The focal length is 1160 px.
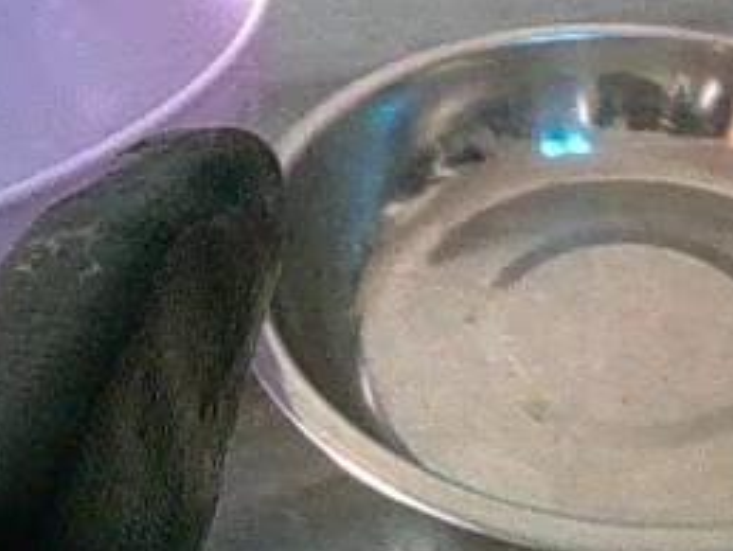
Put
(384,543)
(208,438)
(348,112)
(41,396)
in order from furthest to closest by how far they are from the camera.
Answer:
(348,112) → (384,543) → (208,438) → (41,396)

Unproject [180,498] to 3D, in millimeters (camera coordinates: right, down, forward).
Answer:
(-12, 15, 84)

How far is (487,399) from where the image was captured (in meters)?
0.202

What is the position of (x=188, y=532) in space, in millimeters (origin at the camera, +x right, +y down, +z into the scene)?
(-12, 18, 87)

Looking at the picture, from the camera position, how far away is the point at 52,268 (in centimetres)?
7.4

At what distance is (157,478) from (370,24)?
10.07 inches

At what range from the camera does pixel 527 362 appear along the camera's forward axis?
0.688 feet

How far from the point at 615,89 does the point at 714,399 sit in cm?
7.6

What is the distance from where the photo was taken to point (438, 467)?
191 millimetres

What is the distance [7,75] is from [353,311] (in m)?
0.093

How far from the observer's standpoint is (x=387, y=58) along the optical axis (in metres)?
0.301

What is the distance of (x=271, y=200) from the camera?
105 millimetres

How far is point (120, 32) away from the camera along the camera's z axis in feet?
0.786

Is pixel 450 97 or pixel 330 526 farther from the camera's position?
pixel 450 97

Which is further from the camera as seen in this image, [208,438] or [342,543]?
[342,543]

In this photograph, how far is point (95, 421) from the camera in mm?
68

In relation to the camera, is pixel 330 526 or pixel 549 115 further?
pixel 549 115

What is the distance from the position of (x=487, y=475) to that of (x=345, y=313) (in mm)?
39

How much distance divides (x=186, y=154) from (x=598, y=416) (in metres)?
0.123

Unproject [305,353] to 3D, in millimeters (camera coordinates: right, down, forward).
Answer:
(-9, 12, 191)

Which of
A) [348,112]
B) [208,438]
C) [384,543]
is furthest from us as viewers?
[348,112]

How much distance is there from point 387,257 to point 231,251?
128mm

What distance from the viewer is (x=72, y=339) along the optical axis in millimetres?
69
